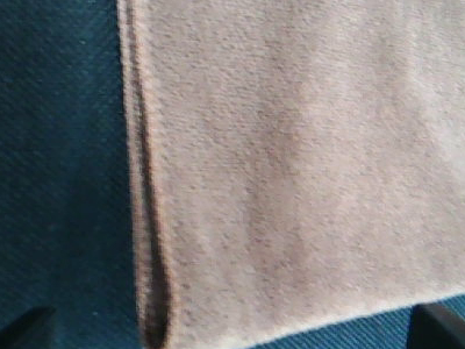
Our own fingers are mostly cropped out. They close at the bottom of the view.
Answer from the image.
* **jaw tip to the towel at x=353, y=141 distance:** 95 mm
